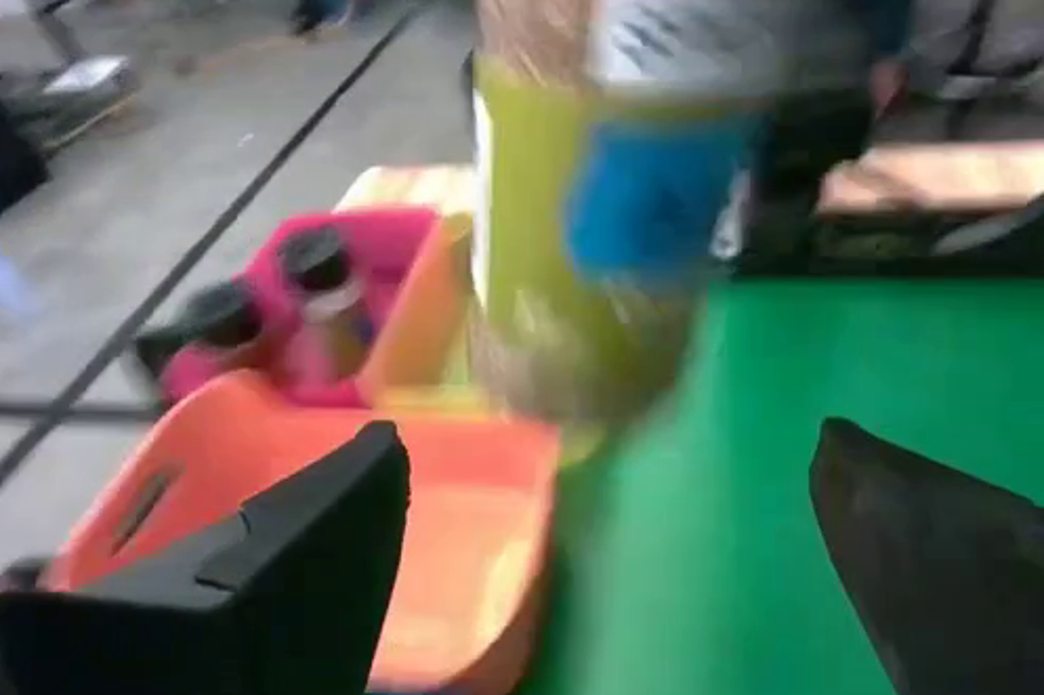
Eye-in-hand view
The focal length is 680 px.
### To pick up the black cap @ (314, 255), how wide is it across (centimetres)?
Looks like 3.9cm.

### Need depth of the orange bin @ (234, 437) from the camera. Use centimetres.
Estimated at 36.9cm.

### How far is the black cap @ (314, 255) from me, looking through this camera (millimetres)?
That's 399mm.

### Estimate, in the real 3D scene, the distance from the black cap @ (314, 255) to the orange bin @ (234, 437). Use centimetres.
approx 11.2cm

